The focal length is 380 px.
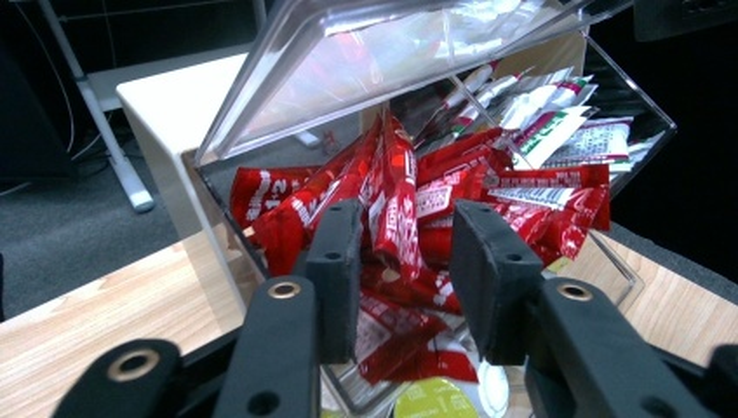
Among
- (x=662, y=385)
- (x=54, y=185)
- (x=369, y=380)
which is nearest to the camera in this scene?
(x=662, y=385)

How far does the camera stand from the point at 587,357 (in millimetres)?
52

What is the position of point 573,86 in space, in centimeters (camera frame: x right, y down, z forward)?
(12.6, -7.4, 22.8)

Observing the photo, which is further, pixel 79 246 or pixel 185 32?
pixel 185 32

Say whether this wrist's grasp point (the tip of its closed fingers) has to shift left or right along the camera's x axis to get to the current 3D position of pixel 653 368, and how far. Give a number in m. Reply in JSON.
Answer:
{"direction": "right", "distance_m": 0.028}

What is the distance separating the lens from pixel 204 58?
1.618 m

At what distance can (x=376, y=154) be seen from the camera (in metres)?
0.150

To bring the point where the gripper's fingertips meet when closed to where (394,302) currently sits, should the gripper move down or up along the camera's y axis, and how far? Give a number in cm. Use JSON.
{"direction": "down", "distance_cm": 1.9}

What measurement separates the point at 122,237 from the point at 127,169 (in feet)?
1.211

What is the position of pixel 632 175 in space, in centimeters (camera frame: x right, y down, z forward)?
(13.6, -1.7, 19.1)

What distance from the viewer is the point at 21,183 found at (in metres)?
1.458

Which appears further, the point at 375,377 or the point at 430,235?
the point at 430,235

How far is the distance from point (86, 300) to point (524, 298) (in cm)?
42.3

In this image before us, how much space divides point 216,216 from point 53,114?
178.7 cm

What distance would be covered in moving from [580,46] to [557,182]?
0.147 m

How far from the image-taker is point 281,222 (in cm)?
11.4

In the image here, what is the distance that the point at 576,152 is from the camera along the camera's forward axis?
211 mm

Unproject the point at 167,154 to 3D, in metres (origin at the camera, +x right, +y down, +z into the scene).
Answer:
(-0.060, -0.016, 0.112)

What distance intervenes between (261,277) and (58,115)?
6.085ft

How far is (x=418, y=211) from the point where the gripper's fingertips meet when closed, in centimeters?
2.6

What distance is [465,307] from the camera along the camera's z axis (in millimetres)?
89

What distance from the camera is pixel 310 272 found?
0.244 feet

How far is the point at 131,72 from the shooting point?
1463 millimetres

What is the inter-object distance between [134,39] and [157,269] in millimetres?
1555

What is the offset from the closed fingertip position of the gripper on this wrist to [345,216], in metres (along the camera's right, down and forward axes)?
(-0.016, -0.005, -0.020)

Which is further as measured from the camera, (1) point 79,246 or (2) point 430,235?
(1) point 79,246

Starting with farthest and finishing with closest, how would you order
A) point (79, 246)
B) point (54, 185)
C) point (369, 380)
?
point (54, 185), point (79, 246), point (369, 380)
